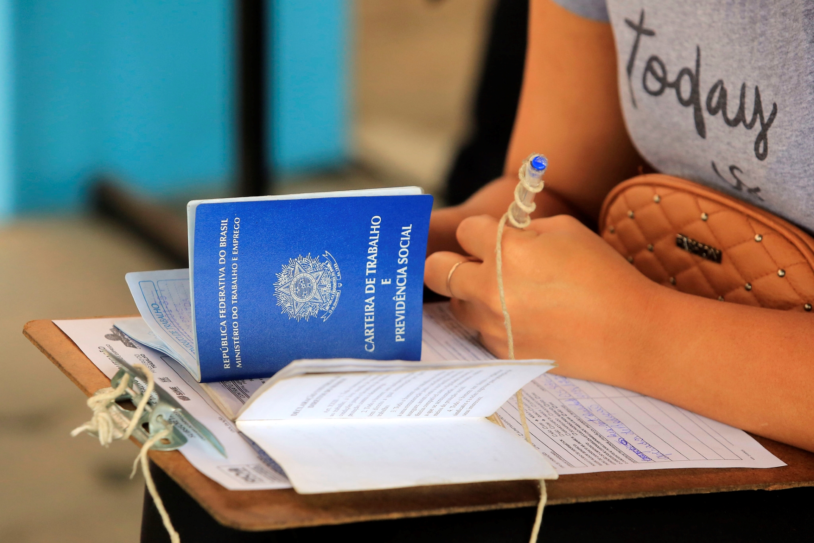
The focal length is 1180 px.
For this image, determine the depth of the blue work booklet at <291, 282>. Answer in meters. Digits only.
0.624
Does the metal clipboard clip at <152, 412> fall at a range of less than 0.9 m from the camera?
yes
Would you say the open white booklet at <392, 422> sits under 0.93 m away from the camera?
yes
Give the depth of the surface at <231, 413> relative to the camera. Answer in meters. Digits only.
0.600
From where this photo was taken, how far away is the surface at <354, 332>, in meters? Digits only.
0.643
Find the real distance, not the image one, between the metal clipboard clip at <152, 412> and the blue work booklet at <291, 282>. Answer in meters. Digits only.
0.103
